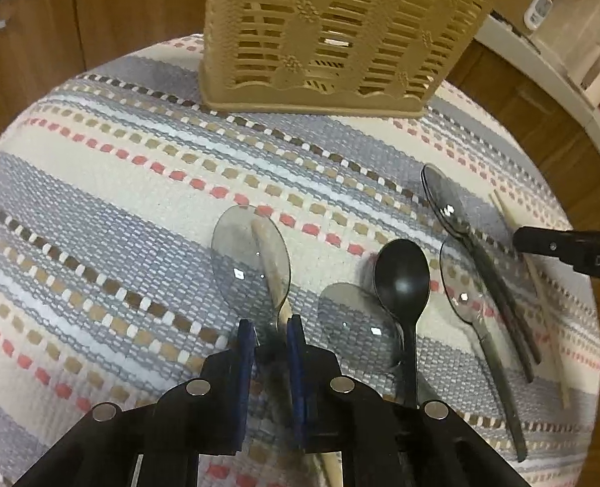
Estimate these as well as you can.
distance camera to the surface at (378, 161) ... 0.197 m.
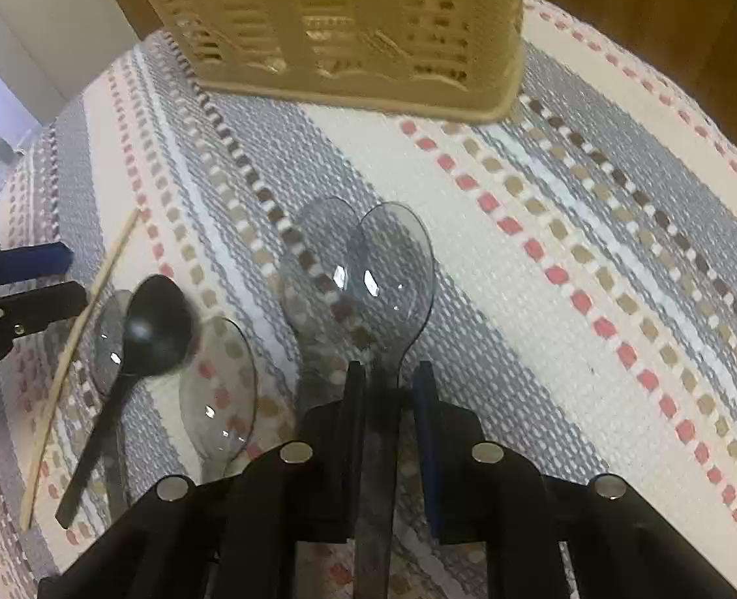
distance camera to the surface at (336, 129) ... 0.174 m.
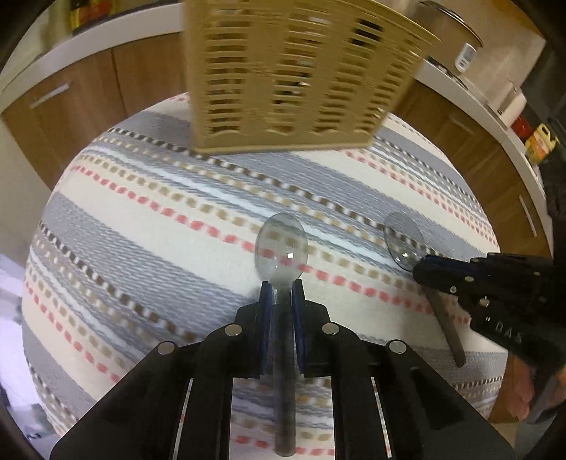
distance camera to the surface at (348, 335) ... 0.074 m.
